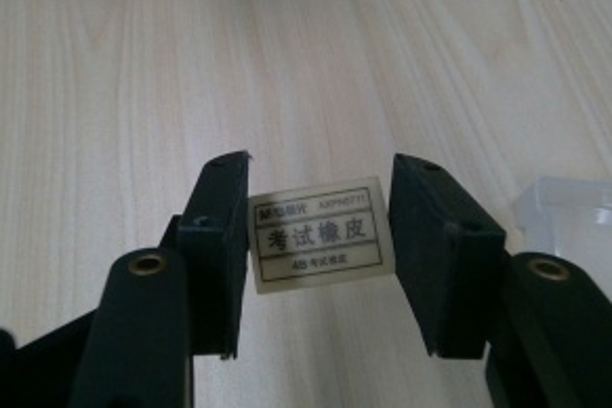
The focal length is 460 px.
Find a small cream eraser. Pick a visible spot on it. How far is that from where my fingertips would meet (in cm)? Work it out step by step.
Where the fingertips would meet: pixel (311, 182), depth ~ 11.2 cm
Small cream eraser: pixel (320, 238), depth ~ 8.8 cm
Forward = object depth - fingertip depth = 8.8 - 11.2 = -2.4 cm
Right of the fingertips ~ 0.0 cm
Down from the fingertips ~ 0.9 cm
Straight-line distance = sqrt(forward**2 + right**2 + down**2) = sqrt((-2.4)**2 + 0.0**2 + 0.9**2) = 2.6 cm
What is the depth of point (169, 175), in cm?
18.3
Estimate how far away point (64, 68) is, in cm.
20.9
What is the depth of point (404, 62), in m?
0.197
